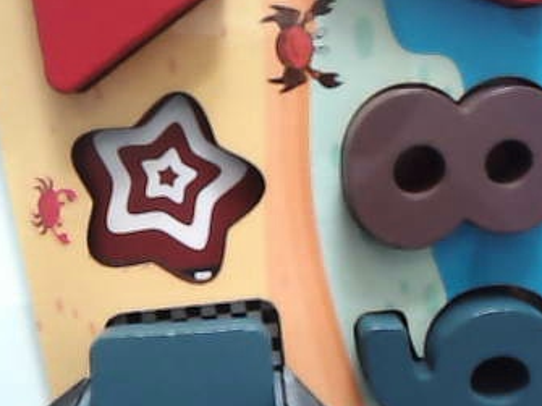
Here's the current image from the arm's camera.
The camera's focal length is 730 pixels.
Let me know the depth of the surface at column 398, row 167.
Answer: Estimated at 138 mm.
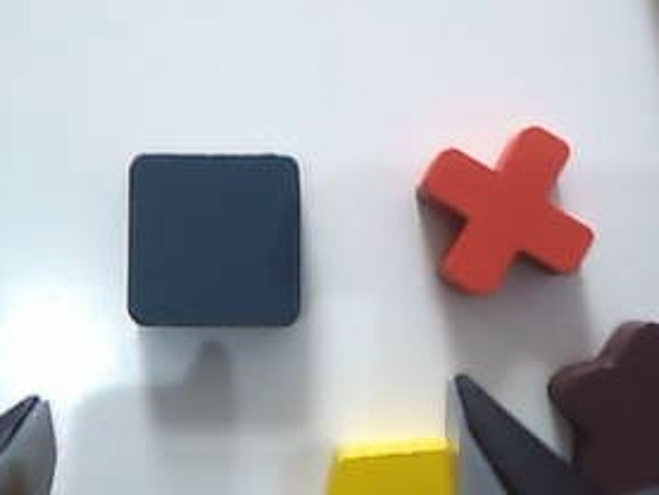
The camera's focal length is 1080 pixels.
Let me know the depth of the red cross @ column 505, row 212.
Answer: Estimated at 216 mm.
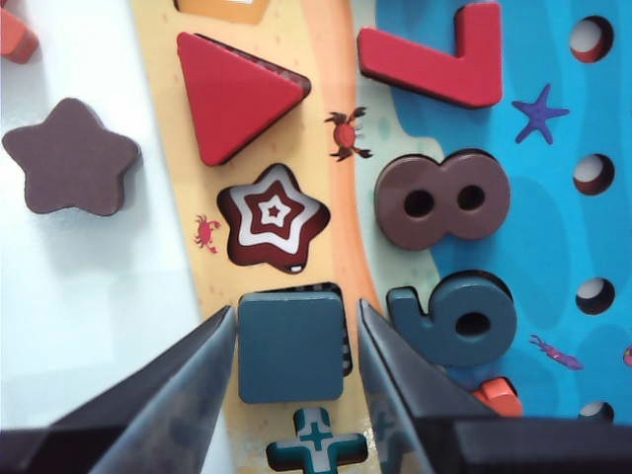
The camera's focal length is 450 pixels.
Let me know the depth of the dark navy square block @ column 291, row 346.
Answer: Estimated at 145 mm.
